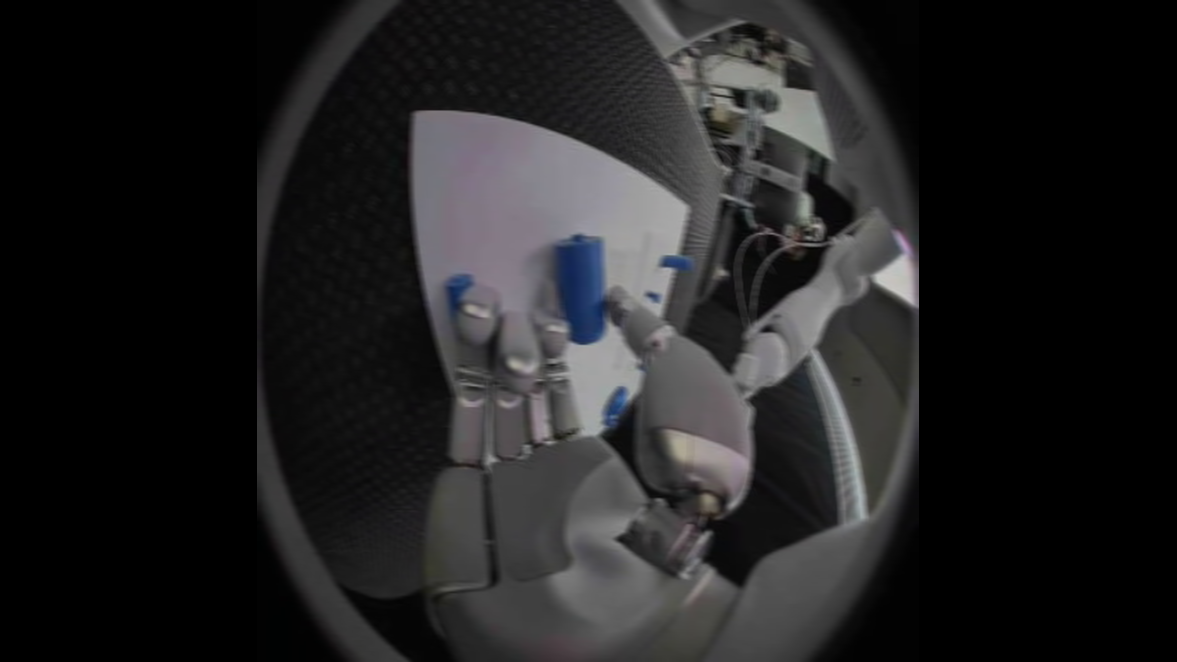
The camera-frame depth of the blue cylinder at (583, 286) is 5 inches.
